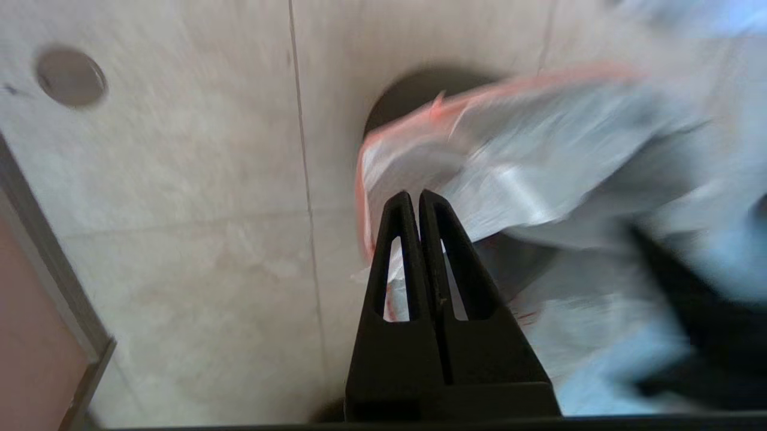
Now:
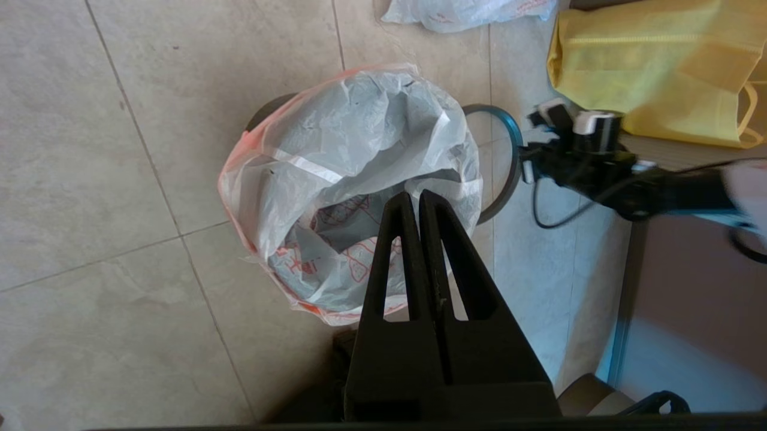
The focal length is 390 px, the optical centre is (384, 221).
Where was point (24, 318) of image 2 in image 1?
[149, 260]
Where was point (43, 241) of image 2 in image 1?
[180, 190]
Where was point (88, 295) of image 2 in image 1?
[209, 251]
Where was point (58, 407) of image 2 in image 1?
[161, 346]
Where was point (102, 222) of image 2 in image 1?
[238, 182]
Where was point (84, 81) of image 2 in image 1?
[257, 25]
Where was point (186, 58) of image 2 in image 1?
[370, 15]
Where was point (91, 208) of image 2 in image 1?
[231, 166]
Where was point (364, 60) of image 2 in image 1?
[570, 51]
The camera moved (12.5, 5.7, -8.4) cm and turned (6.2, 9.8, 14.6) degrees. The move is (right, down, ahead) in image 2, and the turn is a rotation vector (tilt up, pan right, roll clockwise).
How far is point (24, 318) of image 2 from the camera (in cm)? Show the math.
Match in image 1: (149, 260)
Lens distortion: small
Corrected for the turn = (149, 260) rotated by (-6.2, -9.8, -14.6) degrees = (66, 388)
Shift in y = 388 - 318 = 70 px
Pixels from centre = 388 - 221 = 167 px
Depth = (focal length * move down - pixels from centre * move ahead) / shift = (390 * 5.7 - 167 * (-8.4)) / 70 = (2223 - (-1402.8)) / 70 = 3625.8 / 70 = 51.8 cm
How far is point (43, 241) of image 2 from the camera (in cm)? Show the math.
Match in image 1: (180, 190)
Lens distortion: small
Corrected for the turn = (180, 190) rotated by (-6.2, -9.8, -14.6) degrees = (89, 299)
Shift in y = 299 - 241 = 58 px
Pixels from centre = 299 - 221 = 78 px
Depth = (focal length * move down - pixels from centre * move ahead) / shift = (390 * 5.7 - 78 * (-8.4)) / 58 = (2223 - (-655.2)) / 58 = 2878.2 / 58 = 49.6 cm
